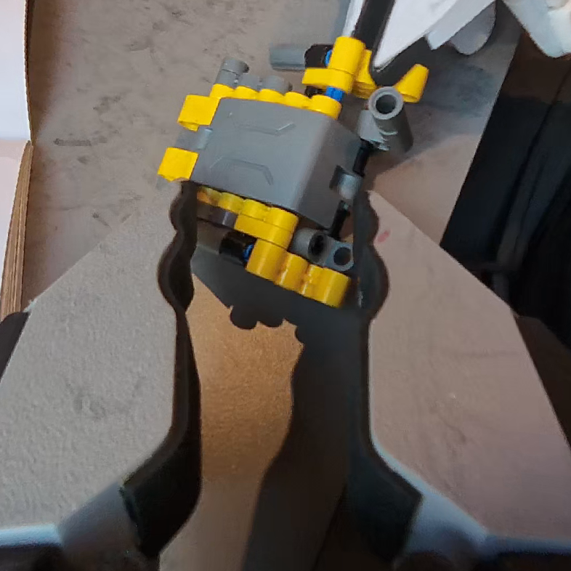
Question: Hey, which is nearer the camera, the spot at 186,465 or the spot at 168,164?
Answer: The spot at 186,465

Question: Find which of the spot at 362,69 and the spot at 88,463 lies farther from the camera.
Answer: The spot at 362,69

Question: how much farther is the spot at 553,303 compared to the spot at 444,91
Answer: 7.2cm

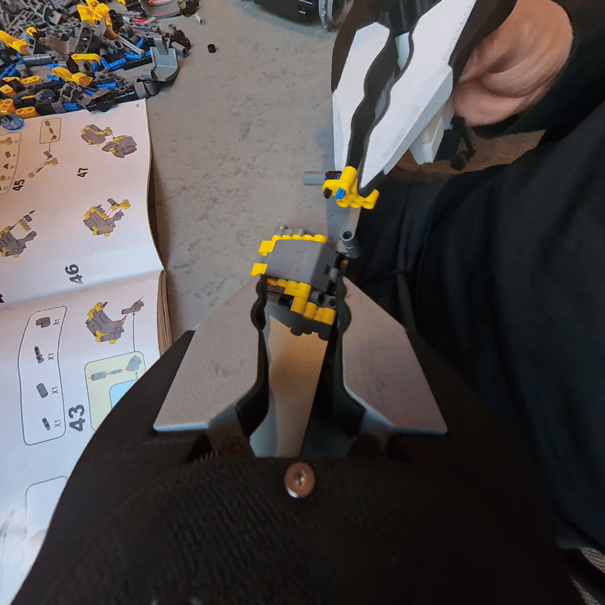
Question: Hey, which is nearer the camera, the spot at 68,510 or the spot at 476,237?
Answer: The spot at 68,510

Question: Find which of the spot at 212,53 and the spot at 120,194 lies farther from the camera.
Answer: The spot at 212,53

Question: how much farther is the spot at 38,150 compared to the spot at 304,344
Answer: 5.3cm

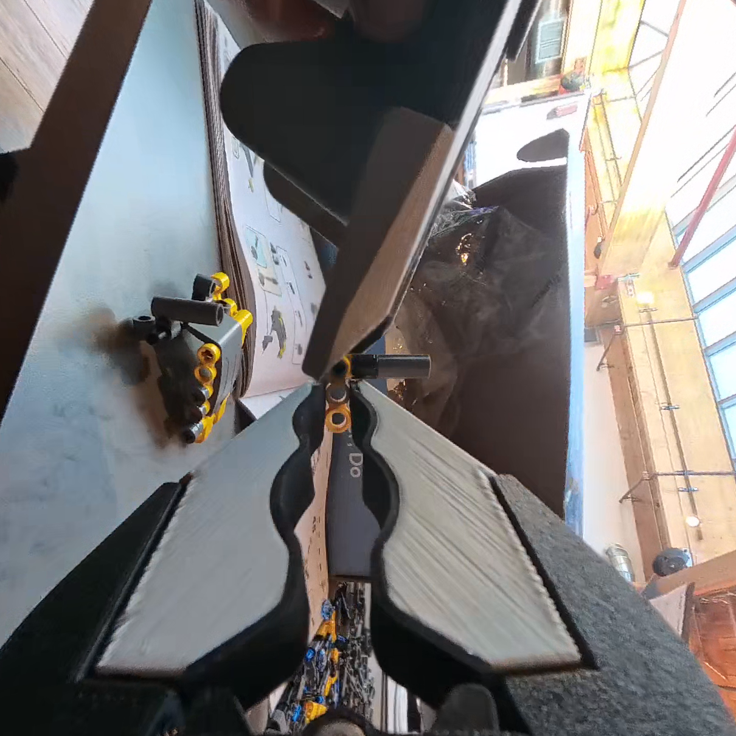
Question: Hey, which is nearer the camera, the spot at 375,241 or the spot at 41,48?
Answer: The spot at 375,241

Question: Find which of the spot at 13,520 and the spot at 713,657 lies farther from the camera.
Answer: The spot at 713,657

